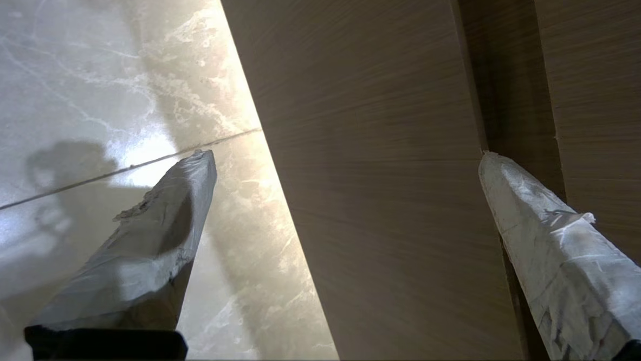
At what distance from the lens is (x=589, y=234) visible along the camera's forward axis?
0.263ft

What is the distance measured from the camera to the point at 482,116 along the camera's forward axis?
6.29 inches

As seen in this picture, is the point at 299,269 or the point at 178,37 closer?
the point at 178,37

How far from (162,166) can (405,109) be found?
17.46 inches

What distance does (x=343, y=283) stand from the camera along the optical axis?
13.81 inches

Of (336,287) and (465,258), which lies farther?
(336,287)

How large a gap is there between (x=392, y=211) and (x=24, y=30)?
0.521 meters

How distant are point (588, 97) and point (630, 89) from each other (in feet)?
0.038

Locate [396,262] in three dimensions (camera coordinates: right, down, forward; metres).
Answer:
(0.056, 0.060, 0.258)

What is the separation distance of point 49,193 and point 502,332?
541 mm

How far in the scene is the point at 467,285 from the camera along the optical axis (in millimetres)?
203

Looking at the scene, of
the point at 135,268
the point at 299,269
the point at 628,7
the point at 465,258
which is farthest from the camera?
the point at 299,269

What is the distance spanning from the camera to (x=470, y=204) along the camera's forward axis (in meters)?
0.180

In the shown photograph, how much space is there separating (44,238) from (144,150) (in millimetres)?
171

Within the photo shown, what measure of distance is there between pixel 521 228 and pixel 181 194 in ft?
0.302

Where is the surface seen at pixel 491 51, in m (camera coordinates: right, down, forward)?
(0.072, -0.054, 0.147)

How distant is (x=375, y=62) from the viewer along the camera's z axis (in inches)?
8.03

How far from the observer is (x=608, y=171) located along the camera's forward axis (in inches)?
4.92

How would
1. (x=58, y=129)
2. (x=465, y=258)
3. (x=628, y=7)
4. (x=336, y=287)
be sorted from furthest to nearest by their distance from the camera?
(x=58, y=129)
(x=336, y=287)
(x=465, y=258)
(x=628, y=7)

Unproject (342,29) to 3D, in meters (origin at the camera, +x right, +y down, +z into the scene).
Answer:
(0.014, -0.094, 0.219)

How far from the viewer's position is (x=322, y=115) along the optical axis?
10.82 inches

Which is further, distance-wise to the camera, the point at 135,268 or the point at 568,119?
the point at 568,119

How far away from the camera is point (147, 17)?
51.5cm
